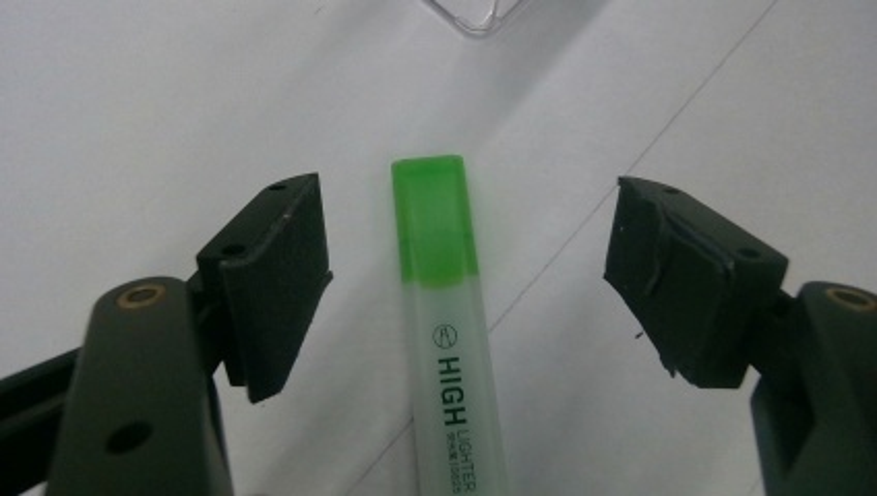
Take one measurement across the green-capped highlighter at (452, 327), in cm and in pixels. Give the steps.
Physical size ≈ 2.1 cm
Edges: (413, 331), (485, 324)
Size in pixels = √((485 - 413)² + (331 - 324)²) = 72 px
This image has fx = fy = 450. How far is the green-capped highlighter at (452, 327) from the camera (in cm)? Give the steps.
Depth = focal length × physical size / size in pixels = 450 × 2.1 / 72 = 13.1 cm
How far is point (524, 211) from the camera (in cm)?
15.3
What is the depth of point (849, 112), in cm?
16.3
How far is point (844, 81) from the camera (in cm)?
16.5
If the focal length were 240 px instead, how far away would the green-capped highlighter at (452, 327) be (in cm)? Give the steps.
Depth = focal length × physical size / size in pixels = 240 × 2.1 / 72 = 7.0 cm
